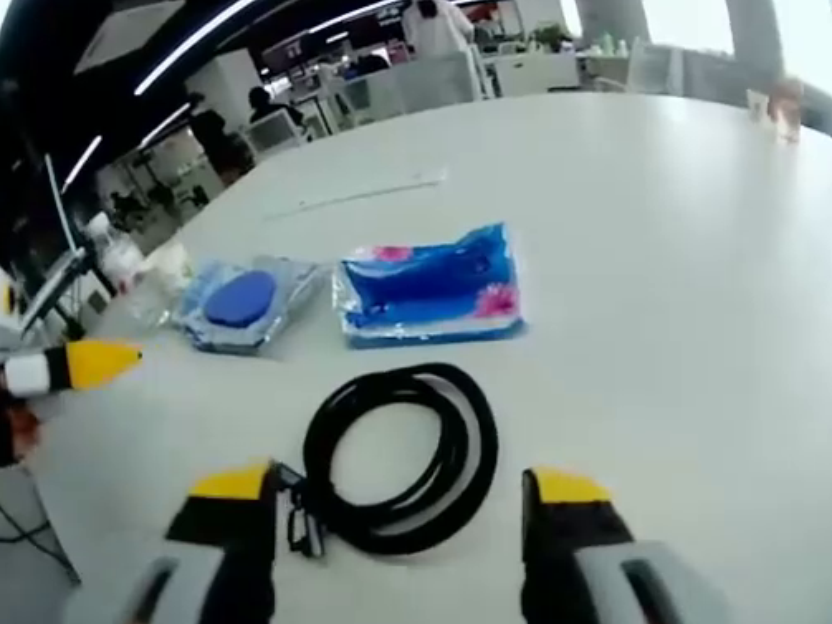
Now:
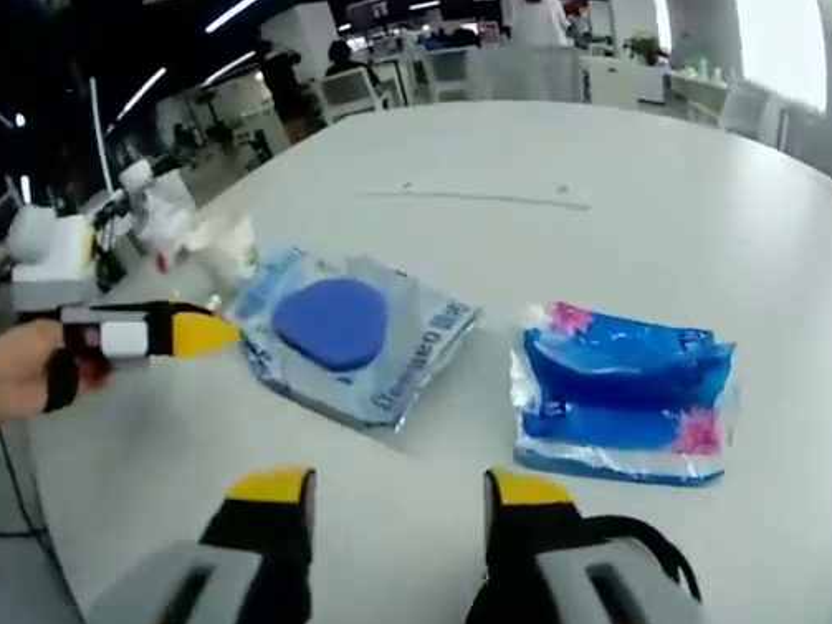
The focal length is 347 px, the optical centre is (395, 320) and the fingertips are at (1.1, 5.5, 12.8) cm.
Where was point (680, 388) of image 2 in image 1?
[474, 273]
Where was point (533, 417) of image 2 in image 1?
[357, 315]
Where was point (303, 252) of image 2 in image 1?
[223, 263]
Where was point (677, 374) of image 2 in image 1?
[459, 261]
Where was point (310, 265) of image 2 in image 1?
[228, 271]
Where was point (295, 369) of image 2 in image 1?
[217, 334]
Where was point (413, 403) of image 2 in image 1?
[277, 325]
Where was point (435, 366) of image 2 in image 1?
[292, 301]
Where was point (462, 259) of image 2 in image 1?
[331, 241]
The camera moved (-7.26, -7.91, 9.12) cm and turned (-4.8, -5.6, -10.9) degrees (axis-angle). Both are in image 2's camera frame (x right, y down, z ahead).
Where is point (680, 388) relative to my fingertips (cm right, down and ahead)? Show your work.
Same point in image 1: (474, 273)
Lens distortion: too large to triangulate
Depth ≈ 13.9 cm
Right of the camera ≈ 15.5 cm
Down from the camera ≈ 3.7 cm
From the fingertips = (right, down, depth) - fingertips = (15.5, 3.7, 13.9) - (1.1, 5.5, 12.8) = (14.4, -1.8, 1.1) cm
Between the fingers? no
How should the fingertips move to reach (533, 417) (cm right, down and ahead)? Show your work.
Same point in image 1: (357, 315)
Lens distortion: too large to triangulate
Depth ≈ 16.7 cm
Right of the camera ≈ 7.2 cm
Down from the camera ≈ 5.1 cm
From the fingertips = (right, down, depth) - fingertips = (7.2, 5.1, 16.7) - (1.1, 5.5, 12.8) = (6.1, -0.4, 3.9) cm
Between the fingers? no
